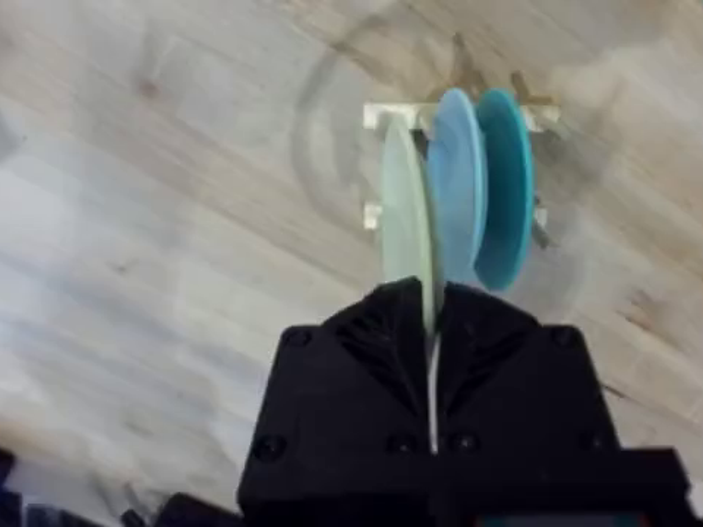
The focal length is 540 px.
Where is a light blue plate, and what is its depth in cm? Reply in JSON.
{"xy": [454, 185], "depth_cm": 29.5}
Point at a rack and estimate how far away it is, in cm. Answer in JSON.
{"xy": [375, 114], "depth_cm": 33.6}
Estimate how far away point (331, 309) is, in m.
0.404
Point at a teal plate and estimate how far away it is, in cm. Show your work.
Pixel: (506, 185)
Opposite edges: (504, 90), (504, 289)
Size in pixels = 289 - 90 = 199 px
True size ≈ 10.4 cm
Depth = focal length × true size / size in pixels = 540 × 10.4 / 199 = 28.2 cm
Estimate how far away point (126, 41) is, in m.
0.328
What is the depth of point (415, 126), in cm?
34.0
